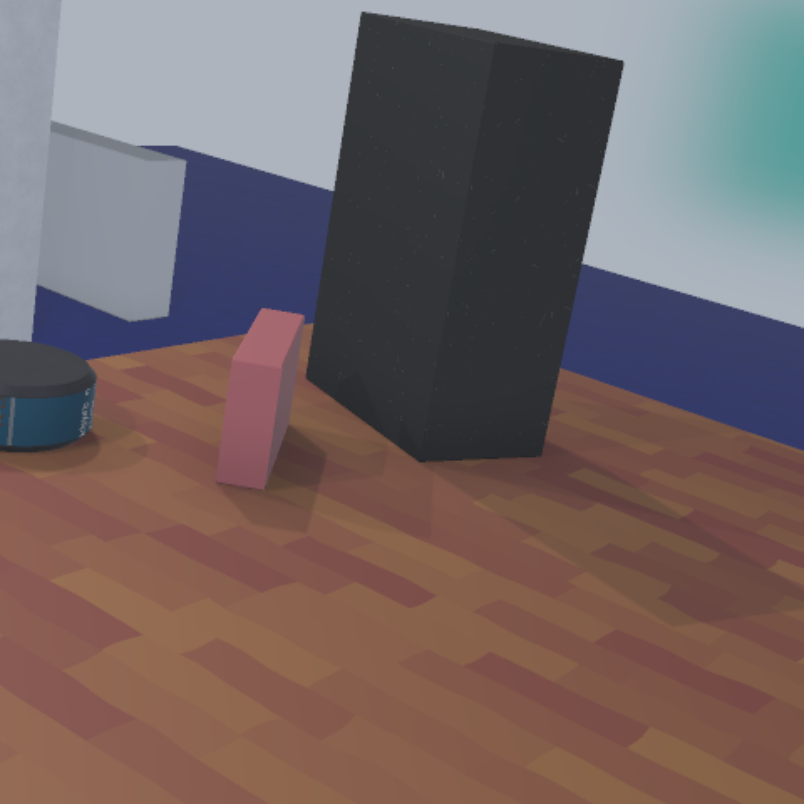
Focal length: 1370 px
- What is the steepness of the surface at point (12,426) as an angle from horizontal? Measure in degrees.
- 90°.
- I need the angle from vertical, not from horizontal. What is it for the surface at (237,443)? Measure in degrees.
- 0°.
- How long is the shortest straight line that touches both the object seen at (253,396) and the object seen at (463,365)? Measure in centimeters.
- 5.0 centimeters.
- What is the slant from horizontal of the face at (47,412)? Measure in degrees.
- 90°.
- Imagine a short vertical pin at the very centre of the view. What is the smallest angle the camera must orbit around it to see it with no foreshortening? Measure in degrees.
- 17°.
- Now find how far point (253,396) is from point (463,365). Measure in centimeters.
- 13.7 centimeters.
